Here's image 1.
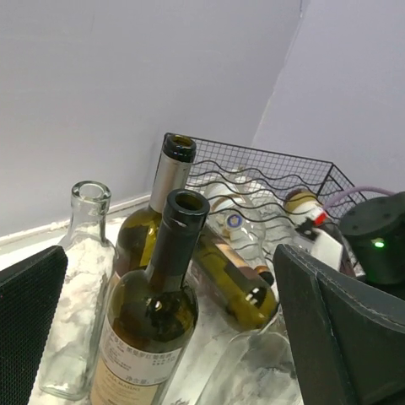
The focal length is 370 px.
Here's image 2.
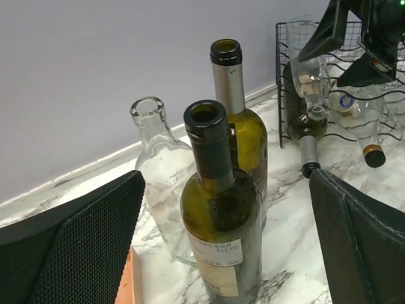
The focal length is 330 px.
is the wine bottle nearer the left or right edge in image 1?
Left

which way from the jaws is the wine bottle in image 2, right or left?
Right

